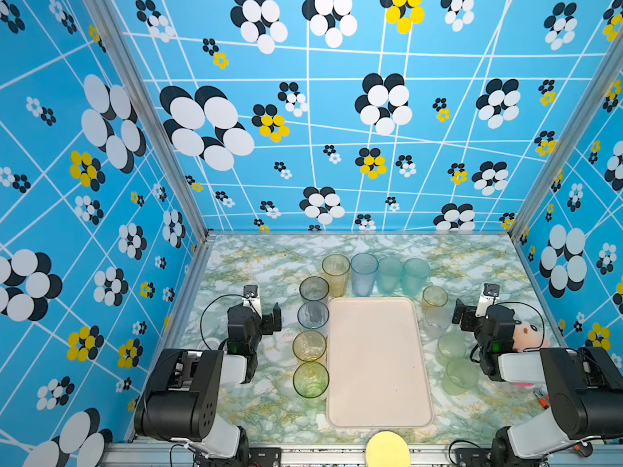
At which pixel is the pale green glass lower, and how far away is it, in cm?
(460, 374), 88.8 cm
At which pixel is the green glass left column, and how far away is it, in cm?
(311, 380), 84.4 cm
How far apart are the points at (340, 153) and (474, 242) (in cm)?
58.7
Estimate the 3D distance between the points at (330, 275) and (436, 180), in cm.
50.1
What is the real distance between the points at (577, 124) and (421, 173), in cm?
43.9
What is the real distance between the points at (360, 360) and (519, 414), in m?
0.420
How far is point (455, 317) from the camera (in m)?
0.892
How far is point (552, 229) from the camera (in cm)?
105.8
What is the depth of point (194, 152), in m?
1.011
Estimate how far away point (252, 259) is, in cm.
115.1
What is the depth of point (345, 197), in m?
1.159
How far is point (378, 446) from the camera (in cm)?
75.4
